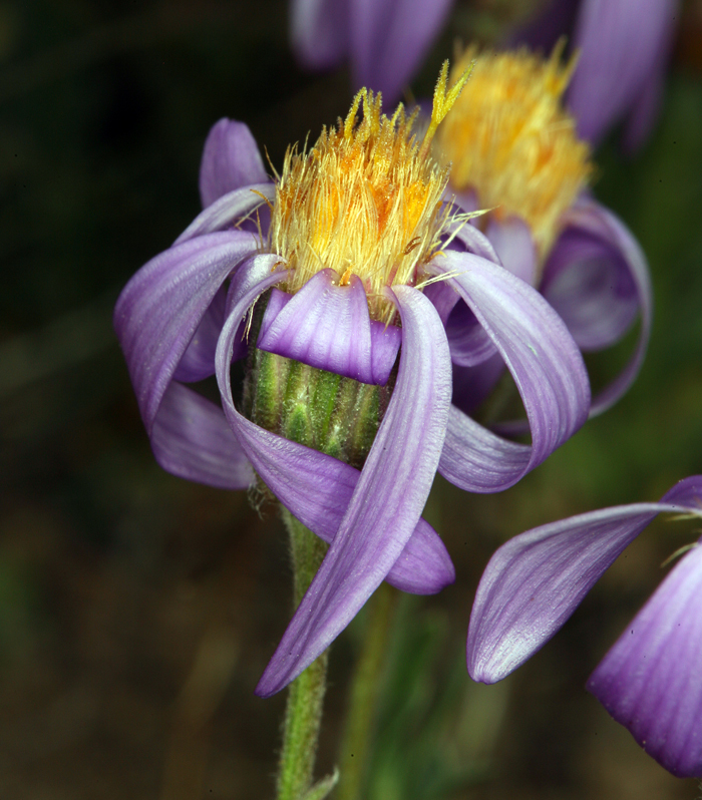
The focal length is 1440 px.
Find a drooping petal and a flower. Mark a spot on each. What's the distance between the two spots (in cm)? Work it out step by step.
Drooping petal: at (376, 494), depth ≈ 5.9 cm
Flower: at (345, 330), depth ≈ 6.0 cm
Gap in the image plane ≈ 0.7 cm
Depth gap = 6.0 − 5.9 = 0.1 cm
Distance = √(gap in the image plane² + depth gap²) = √(0.7² + 0.1²) = 0.7 cm
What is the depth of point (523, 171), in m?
0.080
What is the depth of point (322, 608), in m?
0.057
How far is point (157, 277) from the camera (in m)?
0.065
